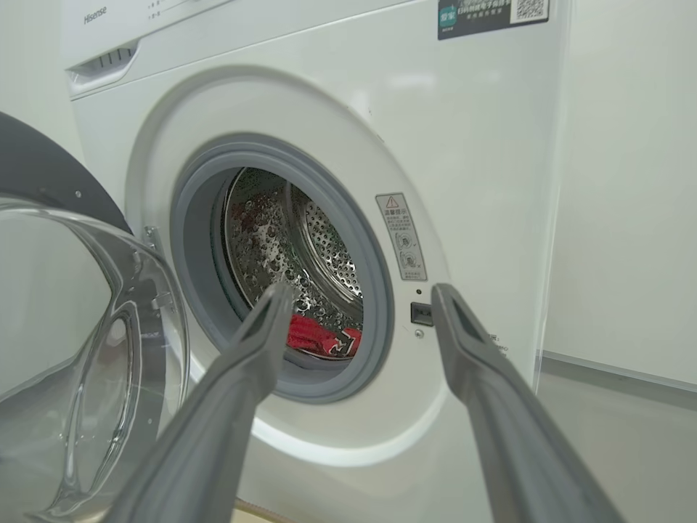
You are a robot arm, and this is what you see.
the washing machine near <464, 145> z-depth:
0.231 meters.
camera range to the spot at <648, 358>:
0.728 meters.
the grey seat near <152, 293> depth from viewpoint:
Not in this picture.
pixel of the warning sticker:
<402, 237>
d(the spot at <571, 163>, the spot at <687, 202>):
0.200 meters.
